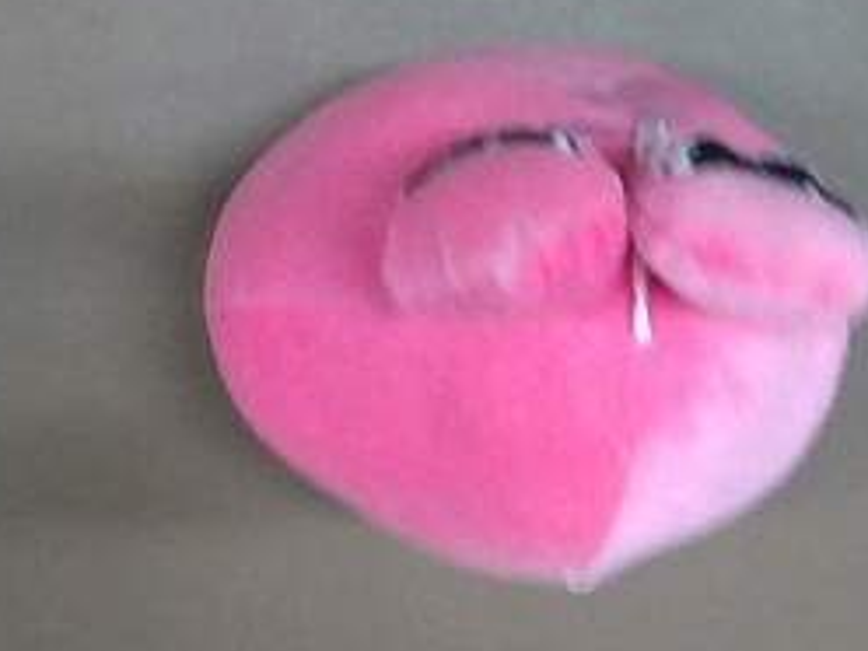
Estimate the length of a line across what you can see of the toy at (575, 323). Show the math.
Real size ≈ 16.8 cm
Endpoints: (264, 157), (807, 447)
Apparent size = √((807 − 264)² + (447 − 157)²) = 616 px
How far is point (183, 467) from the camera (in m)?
0.468
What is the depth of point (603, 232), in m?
0.274
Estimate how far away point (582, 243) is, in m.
0.271
